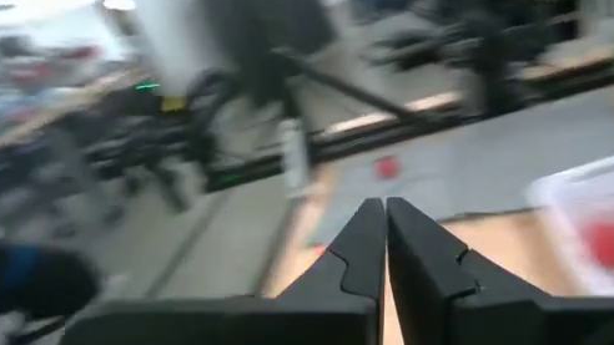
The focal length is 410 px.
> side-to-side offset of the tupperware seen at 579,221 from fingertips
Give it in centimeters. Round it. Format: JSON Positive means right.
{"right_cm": 21}
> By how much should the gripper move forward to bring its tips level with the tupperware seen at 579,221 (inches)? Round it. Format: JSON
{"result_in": 10}
